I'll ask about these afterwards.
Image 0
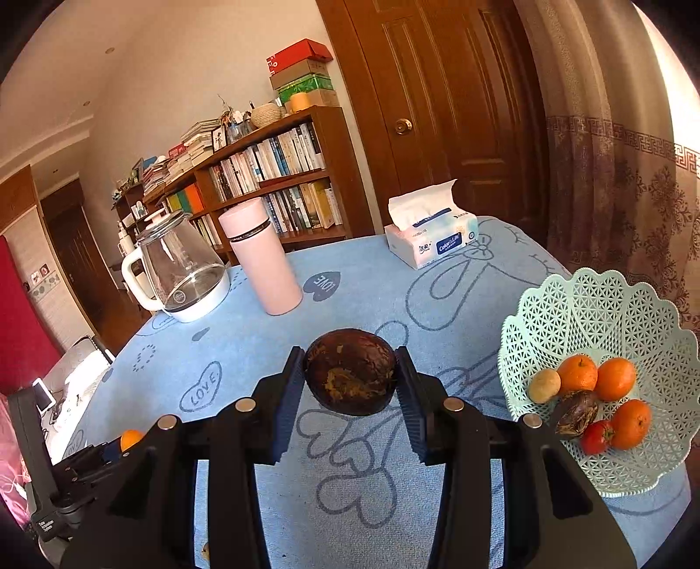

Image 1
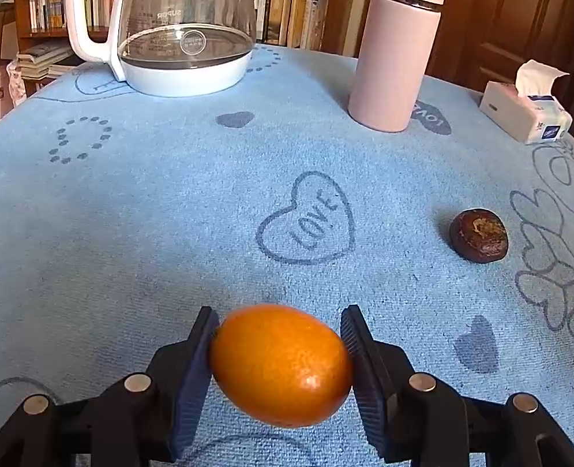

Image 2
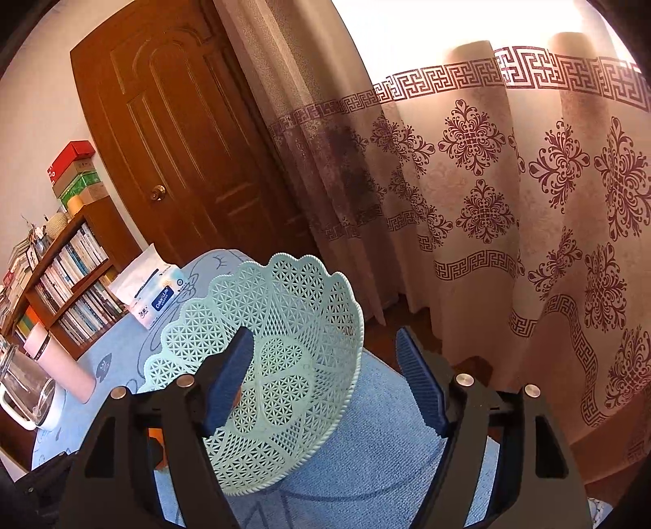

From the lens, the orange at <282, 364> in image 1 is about 0.088 m away.
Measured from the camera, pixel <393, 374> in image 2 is 0.170 m away.
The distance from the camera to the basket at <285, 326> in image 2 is 0.237 m.
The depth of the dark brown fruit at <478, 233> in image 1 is 0.203 m.
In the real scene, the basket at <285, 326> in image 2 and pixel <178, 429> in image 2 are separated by 0.189 m, point to point.
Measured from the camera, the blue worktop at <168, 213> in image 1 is 0.201 m away.
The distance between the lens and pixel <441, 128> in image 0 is 0.904 m.
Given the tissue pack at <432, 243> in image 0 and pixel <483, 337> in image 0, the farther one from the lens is the tissue pack at <432, 243> in image 0.
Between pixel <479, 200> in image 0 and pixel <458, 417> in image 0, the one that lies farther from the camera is pixel <479, 200> in image 0.
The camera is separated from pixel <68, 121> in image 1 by 0.247 m.
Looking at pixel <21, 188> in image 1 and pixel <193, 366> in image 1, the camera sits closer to pixel <193, 366> in image 1.
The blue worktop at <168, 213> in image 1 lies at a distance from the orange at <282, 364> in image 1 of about 0.139 m.
